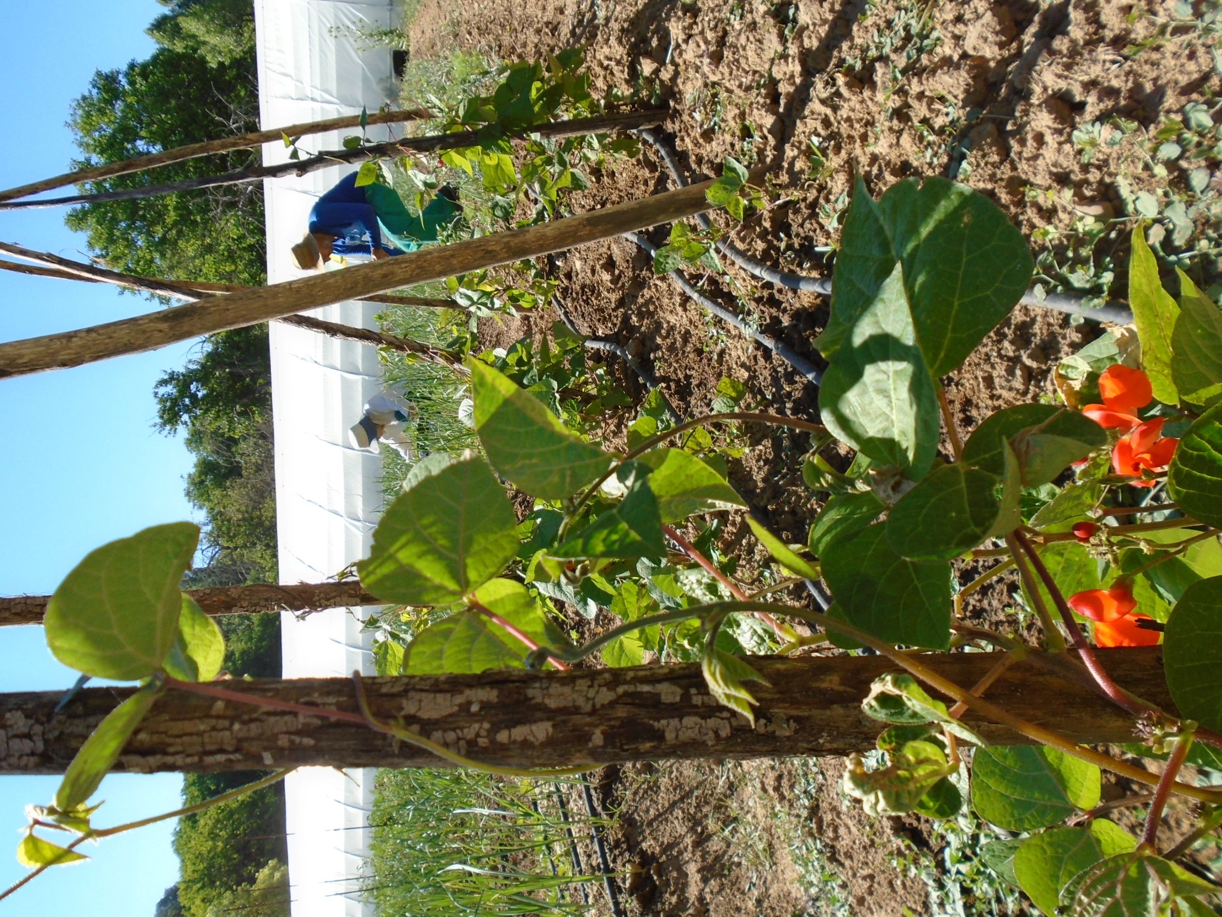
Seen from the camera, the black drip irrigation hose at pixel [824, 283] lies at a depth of 171 cm.
